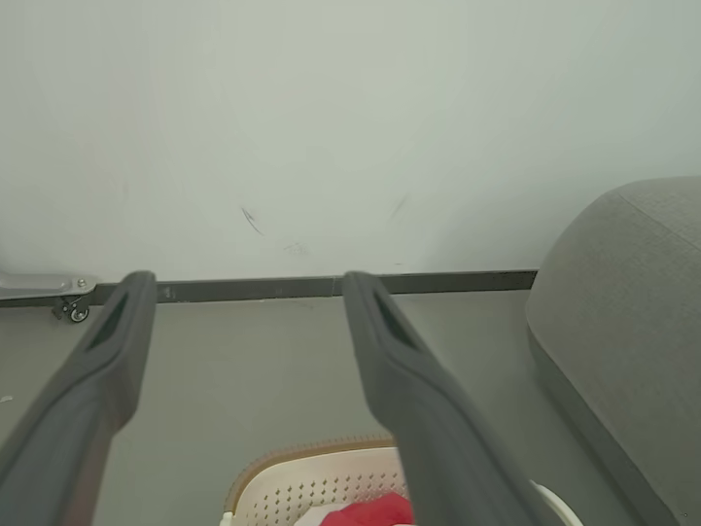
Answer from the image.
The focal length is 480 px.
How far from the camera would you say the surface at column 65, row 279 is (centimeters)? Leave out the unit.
76
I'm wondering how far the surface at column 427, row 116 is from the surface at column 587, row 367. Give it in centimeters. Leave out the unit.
41
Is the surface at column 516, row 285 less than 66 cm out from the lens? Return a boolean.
false
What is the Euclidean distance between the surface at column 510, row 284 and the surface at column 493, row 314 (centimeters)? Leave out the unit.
11
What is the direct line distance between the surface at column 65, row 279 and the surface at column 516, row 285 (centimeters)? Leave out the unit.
85
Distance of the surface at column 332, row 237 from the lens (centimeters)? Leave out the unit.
87
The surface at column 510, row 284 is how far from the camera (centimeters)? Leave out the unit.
100
